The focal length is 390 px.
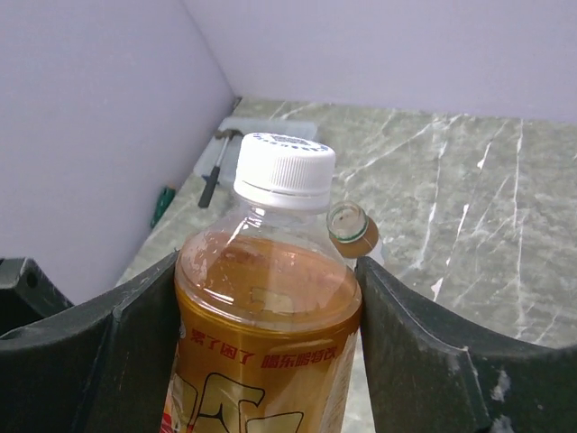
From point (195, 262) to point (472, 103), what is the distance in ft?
1.931

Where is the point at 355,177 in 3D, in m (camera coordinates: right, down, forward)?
(0.106, -0.062, 0.617)

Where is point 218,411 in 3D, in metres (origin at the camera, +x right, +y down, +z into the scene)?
(-0.020, 0.057, 0.114)

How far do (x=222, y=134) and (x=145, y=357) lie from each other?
63.8cm

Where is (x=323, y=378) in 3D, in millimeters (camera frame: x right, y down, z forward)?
(10, 48, 115)

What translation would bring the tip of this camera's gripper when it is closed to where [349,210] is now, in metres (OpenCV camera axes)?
(0.068, -0.024, 0.248)

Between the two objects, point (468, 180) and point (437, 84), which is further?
point (437, 84)

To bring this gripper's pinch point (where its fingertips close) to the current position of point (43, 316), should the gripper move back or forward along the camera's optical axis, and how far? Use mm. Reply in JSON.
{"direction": "forward", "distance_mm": 38}

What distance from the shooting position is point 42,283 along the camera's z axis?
192 millimetres

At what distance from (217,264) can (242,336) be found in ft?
0.076

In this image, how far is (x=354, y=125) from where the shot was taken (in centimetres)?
67.8

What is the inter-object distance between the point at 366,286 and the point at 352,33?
55.9 centimetres

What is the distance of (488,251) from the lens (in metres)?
0.481

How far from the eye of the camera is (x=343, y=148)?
66.0 cm

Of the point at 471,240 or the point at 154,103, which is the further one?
the point at 154,103

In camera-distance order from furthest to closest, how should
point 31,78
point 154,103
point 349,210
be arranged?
point 154,103
point 31,78
point 349,210

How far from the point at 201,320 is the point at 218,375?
17 millimetres

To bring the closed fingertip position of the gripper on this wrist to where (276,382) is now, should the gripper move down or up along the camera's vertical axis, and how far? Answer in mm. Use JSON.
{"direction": "down", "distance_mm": 28}

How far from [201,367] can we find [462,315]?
41.6 cm

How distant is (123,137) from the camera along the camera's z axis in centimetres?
67.5

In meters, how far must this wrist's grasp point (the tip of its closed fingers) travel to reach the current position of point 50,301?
0.124

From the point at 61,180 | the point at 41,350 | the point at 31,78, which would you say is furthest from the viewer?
the point at 61,180

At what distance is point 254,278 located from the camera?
113 mm

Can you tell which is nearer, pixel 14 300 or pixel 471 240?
pixel 14 300

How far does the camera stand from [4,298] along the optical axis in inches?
6.91

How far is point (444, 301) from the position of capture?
1.536 ft

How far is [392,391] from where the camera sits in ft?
0.314
